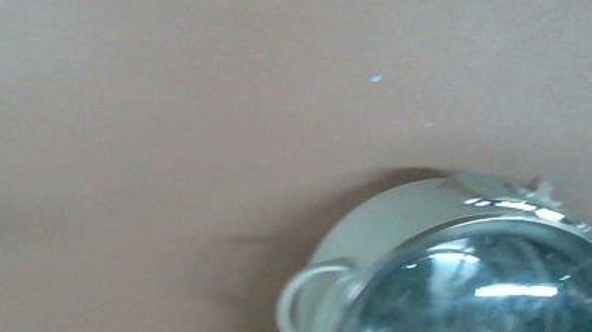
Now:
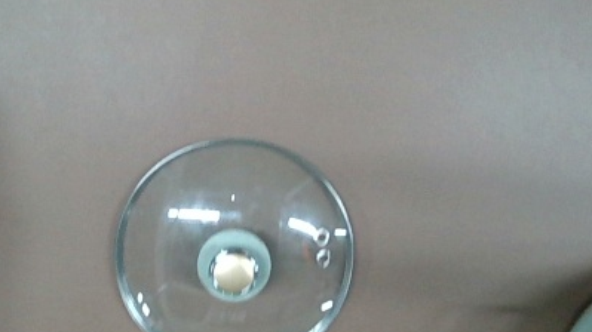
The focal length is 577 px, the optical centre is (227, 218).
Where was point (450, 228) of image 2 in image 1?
[172, 147]
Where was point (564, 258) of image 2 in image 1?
[304, 179]
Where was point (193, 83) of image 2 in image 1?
out of view
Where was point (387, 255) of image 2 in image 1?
[104, 179]
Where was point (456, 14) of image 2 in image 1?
out of view
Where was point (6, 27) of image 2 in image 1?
out of view
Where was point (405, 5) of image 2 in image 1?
out of view
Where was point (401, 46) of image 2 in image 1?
out of view
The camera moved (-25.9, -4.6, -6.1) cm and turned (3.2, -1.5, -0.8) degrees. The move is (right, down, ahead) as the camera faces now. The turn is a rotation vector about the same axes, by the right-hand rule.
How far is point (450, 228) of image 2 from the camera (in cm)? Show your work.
Match in image 1: (172, 147)
Lens distortion: small
Without the rotation = (172, 147) rotated by (-3.2, 1.5, 0.8) degrees = (188, 179)
Shift in x = 188 - 450 = -262 px
Pixels from centre = 188 - 227 = -39 px
Depth = (focal length * move right - pixels from centre * move ahead) / shift = (577 * (-25.9) - (-39) * (-6.1)) / (-262) = (-14944.3 - 237.9) / (-262) = -15182.2 / (-262) = 57.9 cm
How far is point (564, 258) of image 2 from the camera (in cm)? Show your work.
Match in image 1: (304, 179)
Lens distortion: small
Without the rotation = (304, 179) rotated by (-3.2, 1.5, 0.8) degrees = (320, 212)
Shift in x = 320 - 564 = -244 px
Pixels from centre = 320 - 227 = 93 px
Depth = (focal length * move right - pixels from centre * move ahead) / shift = (577 * (-25.9) - 93 * (-6.1)) / (-244) = (-14944.3 - (-567.3)) / (-244) = -14377 / (-244) = 58.9 cm
